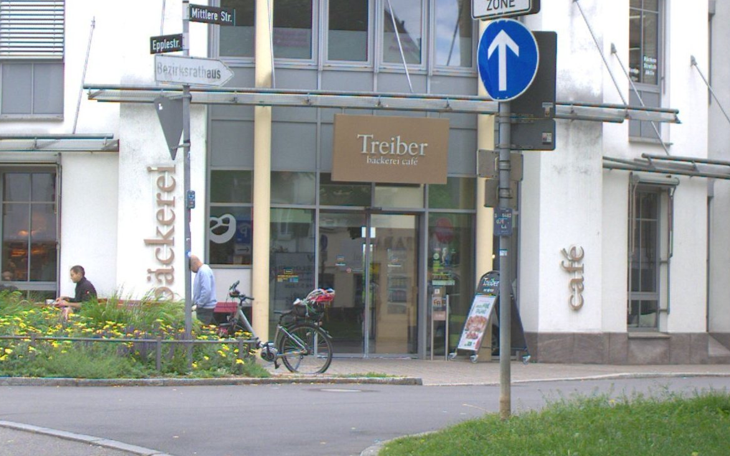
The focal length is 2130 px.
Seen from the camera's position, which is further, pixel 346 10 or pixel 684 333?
pixel 684 333

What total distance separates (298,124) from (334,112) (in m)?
0.58

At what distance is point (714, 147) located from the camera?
36621 millimetres

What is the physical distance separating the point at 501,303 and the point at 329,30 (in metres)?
7.48

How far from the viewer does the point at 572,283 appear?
1328 inches

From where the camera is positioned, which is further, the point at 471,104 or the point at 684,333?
the point at 684,333

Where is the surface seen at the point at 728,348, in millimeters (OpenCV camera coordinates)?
(6300, 2086, 37214)

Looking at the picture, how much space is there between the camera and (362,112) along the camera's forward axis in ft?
106

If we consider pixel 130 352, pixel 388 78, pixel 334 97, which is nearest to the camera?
pixel 130 352

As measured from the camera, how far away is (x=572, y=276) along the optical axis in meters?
33.7

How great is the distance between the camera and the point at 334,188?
32.6m

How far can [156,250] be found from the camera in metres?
31.9

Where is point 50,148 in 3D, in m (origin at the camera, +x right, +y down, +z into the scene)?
(-4.59, -1.16, 31.03)

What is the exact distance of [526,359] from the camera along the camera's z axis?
1323 inches

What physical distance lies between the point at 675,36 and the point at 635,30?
143 cm

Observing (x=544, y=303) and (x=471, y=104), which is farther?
(x=544, y=303)

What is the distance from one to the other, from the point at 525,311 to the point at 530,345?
55cm

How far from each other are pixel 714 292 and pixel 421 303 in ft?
17.3

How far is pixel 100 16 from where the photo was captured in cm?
3239

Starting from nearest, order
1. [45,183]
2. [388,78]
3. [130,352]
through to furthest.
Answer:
1. [130,352]
2. [388,78]
3. [45,183]

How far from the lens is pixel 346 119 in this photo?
32.8 metres

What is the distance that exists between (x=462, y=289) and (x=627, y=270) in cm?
329

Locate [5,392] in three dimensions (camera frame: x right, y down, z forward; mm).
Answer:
(-3546, 1612, 20953)
